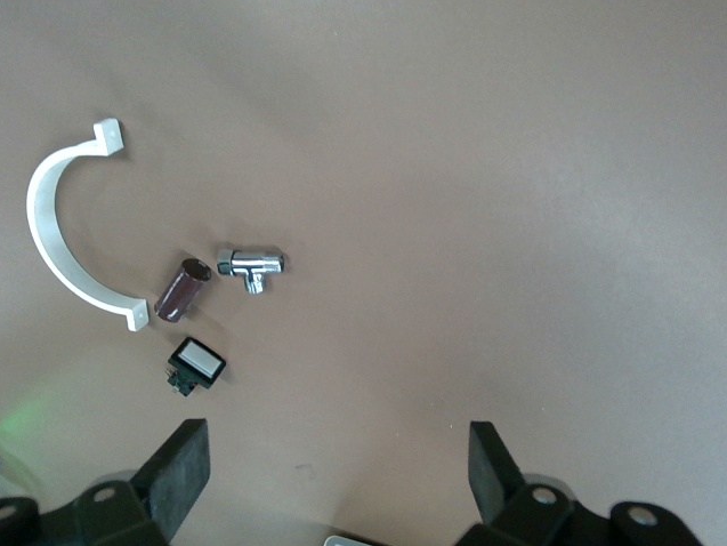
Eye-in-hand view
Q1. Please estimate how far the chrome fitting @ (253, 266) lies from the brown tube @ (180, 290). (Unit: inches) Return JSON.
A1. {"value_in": 3.0}

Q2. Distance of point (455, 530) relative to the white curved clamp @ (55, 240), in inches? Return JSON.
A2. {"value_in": 21.6}

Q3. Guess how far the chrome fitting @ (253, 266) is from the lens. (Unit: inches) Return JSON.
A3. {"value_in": 15.7}

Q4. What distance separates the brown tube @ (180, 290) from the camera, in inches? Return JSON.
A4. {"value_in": 16.1}

